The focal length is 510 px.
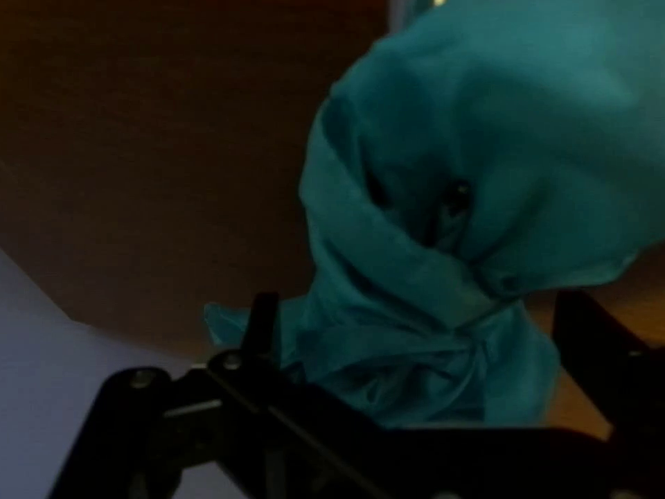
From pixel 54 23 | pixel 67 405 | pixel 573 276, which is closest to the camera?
pixel 573 276

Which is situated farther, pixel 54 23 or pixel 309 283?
pixel 309 283

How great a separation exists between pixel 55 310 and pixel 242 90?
0.342m

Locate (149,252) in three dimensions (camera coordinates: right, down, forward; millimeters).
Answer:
(-89, 2, 246)

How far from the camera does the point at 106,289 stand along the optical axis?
0.994 feet

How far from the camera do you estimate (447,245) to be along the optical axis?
0.124m

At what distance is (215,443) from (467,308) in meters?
0.068

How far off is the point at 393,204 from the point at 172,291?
0.605 ft

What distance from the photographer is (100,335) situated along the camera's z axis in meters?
0.389

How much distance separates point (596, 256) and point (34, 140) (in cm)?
20.1

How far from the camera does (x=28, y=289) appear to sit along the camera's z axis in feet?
1.385

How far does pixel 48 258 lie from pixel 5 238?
0.025 metres

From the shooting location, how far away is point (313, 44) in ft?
0.420

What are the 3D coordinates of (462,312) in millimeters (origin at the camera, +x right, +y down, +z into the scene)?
(33, 16, 130)

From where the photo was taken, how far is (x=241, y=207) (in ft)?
0.628

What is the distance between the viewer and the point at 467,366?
0.141 meters

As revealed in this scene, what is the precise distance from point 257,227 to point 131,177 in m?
0.054

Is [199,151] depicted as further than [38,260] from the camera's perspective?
No

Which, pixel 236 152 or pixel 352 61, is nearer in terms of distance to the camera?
pixel 352 61

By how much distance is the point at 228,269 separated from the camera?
0.768 ft

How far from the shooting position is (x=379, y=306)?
0.433ft

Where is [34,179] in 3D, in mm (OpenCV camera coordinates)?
(-133, -31, 223)

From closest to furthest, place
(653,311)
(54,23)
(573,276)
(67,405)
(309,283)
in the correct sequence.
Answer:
(573,276) < (54,23) < (653,311) < (309,283) < (67,405)
